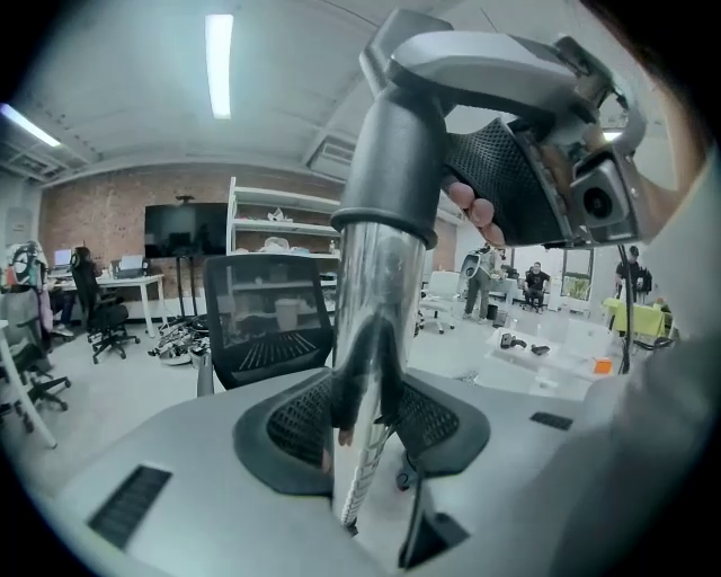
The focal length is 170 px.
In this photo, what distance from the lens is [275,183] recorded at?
264.7 cm

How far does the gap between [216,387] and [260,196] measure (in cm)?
245.2

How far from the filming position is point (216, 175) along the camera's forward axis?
206.3 cm

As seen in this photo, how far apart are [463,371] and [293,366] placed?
160.9cm

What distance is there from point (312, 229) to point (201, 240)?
1657mm

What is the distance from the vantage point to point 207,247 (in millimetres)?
1891

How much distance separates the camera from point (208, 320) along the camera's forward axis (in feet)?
1.574

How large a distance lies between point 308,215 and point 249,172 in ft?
4.350

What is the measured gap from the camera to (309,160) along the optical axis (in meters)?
2.766

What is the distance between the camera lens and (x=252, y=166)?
2372mm

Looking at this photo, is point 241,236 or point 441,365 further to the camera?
point 241,236

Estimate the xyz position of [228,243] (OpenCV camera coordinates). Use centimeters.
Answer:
(-166.2, -53.8, 184.4)

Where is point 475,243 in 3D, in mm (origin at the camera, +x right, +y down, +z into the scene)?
(4695, -1694, 5994)

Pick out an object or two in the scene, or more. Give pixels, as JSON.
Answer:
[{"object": "shiny wand", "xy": [368, 299]}]

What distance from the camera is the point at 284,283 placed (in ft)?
2.320

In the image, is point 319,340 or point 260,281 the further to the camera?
point 319,340

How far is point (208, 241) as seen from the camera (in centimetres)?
188.9

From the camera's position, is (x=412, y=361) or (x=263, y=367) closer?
(x=263, y=367)
